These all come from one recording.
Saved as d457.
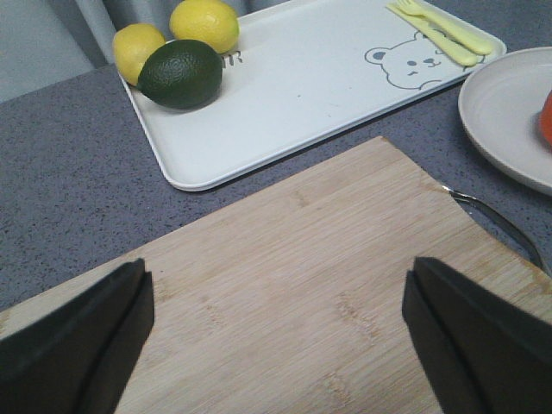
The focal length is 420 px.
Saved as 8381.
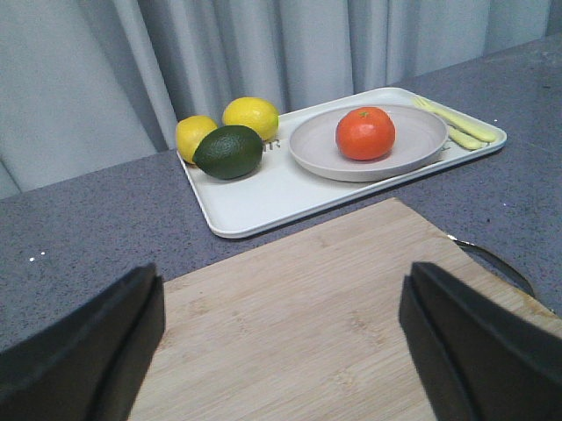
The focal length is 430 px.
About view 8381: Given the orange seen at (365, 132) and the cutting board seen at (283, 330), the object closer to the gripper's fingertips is the cutting board.
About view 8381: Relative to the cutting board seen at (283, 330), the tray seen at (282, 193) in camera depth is farther.
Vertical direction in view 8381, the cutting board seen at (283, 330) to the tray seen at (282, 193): up.
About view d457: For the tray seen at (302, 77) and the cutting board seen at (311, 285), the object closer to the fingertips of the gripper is the cutting board.
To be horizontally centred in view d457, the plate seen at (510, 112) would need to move left.
